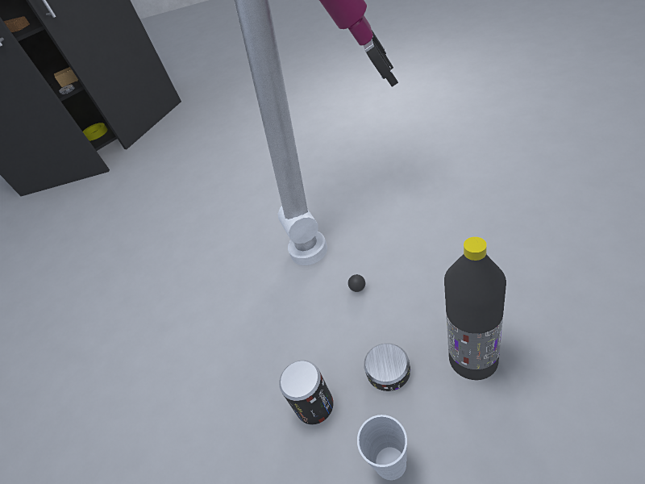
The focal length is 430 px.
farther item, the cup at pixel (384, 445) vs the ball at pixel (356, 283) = The ball.
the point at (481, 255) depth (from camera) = 0.580m.
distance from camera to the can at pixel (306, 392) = 0.711m.
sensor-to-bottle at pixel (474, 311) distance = 0.623m.
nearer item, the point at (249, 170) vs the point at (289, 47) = The point at (249, 170).
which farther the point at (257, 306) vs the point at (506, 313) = The point at (257, 306).
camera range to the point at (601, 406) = 0.690m.
